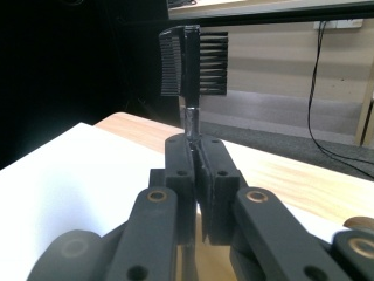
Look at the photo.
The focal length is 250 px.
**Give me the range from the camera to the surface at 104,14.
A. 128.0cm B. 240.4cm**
A.

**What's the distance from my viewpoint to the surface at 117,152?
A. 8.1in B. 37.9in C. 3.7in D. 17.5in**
D.

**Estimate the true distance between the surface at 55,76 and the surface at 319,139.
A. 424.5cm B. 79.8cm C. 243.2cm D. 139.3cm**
D.

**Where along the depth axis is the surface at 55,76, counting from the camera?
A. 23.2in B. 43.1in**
B.

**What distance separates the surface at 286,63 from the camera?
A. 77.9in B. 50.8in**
B.

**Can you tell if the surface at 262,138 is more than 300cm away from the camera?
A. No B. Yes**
A.

